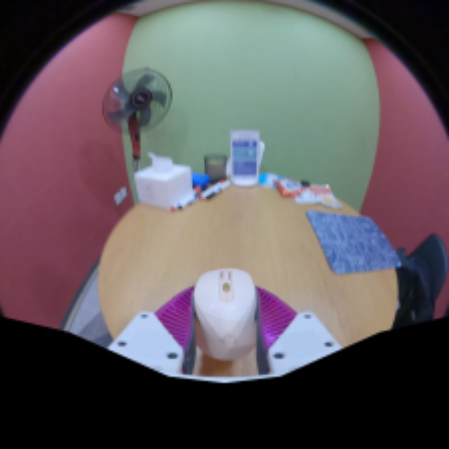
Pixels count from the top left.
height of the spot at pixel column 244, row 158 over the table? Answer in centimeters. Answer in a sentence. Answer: It's 10.3 cm up.
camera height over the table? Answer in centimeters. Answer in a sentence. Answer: The camera is at 24.8 cm.
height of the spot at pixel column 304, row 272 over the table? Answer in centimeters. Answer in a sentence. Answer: It's 0.0 cm up.
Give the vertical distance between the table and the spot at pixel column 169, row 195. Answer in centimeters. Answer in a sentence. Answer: Its height is 4.4 cm.
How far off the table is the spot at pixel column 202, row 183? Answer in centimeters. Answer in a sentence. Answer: Its height is 2.7 cm.
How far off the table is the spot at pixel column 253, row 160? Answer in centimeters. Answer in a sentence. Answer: Its height is 9.8 cm.
